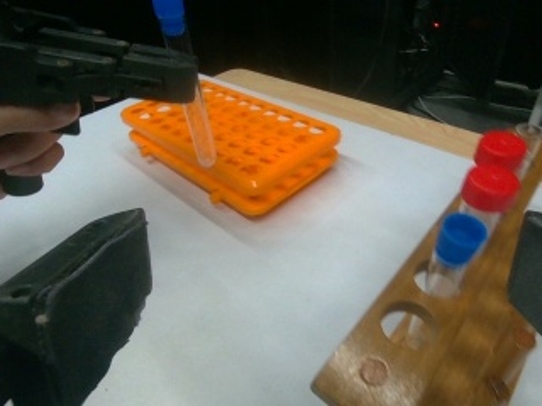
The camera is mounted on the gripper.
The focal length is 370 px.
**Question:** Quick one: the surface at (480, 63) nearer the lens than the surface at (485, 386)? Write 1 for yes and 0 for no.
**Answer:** 0

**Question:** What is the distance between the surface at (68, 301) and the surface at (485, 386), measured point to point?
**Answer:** 151 millimeters.

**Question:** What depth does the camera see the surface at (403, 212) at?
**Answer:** 327 millimeters.

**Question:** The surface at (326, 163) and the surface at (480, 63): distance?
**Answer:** 1547 millimeters.

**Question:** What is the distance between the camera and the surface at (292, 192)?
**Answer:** 345 millimeters.

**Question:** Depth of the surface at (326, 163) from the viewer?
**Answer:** 366 millimeters.

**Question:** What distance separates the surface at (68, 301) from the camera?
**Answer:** 62 millimeters.

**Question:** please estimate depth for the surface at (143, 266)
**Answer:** 85 millimeters.

